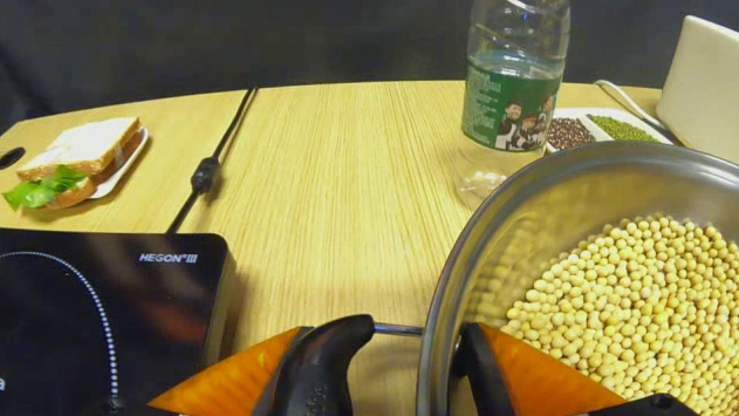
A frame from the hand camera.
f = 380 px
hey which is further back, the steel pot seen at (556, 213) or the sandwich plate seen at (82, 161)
In terms of distance to the camera, between the steel pot seen at (556, 213) and the sandwich plate seen at (82, 161) the larger belongs to the sandwich plate.
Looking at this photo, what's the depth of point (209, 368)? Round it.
The camera sees point (209, 368) at a depth of 11 centimeters.
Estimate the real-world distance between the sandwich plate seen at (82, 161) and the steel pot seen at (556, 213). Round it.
The distance separating the sandwich plate seen at (82, 161) and the steel pot seen at (556, 213) is roughly 37 centimeters.
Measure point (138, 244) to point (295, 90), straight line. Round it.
Between point (138, 244) and point (295, 90), the distance is 34 centimeters.
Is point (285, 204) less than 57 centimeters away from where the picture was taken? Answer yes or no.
Yes.
